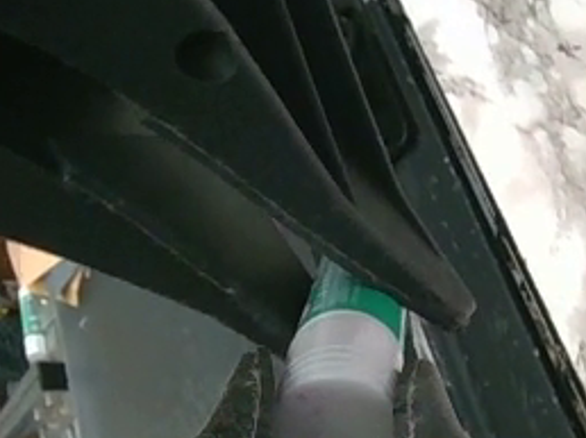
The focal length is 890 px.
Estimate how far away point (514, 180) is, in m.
0.458
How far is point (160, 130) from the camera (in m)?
0.132
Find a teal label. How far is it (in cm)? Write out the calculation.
Position in the image: (335, 289)
Edges: (312, 292), (397, 304)
Apparent size = √((397 - 312)² + (304 - 292)²) = 86 px
True size ≈ 1.6 cm
Depth = focal length × true size / apparent size = 890 × 1.6 / 86 = 16.6 cm
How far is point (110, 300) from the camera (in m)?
0.798
